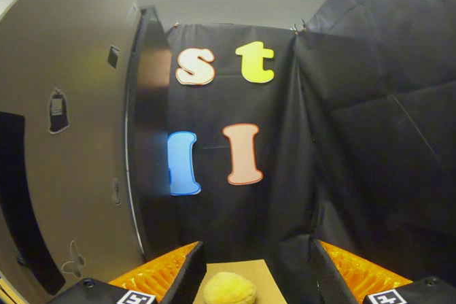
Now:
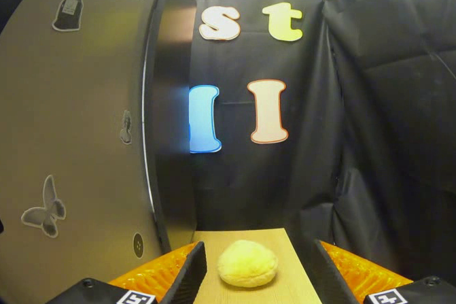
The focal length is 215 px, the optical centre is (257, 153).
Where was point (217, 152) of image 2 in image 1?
[197, 194]
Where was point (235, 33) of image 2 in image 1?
[210, 77]
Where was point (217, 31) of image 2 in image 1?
[193, 75]
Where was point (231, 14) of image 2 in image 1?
[206, 57]
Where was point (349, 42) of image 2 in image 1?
[317, 82]
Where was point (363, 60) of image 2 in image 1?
[329, 102]
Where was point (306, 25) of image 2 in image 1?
[277, 64]
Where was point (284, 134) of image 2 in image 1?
[259, 175]
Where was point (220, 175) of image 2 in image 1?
[201, 214]
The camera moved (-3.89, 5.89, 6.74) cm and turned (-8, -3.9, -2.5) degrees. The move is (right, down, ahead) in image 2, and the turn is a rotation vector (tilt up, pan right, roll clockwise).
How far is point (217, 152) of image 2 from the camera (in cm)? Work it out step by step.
Same point in image 1: (197, 194)
Lens distortion: too large to triangulate
Depth ≈ 84.1 cm
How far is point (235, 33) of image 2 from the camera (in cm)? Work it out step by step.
Same point in image 1: (210, 77)
Lens distortion: too large to triangulate
Depth ≈ 78.7 cm
